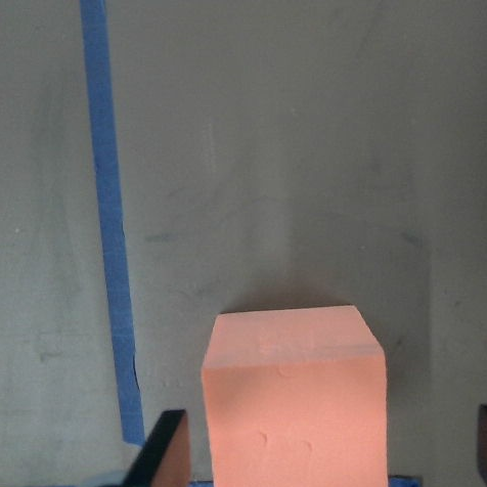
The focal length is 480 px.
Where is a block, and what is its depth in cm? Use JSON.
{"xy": [294, 379], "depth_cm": 15.6}
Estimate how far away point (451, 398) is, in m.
0.225
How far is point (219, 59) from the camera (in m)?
0.195
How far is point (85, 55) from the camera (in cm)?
19.2
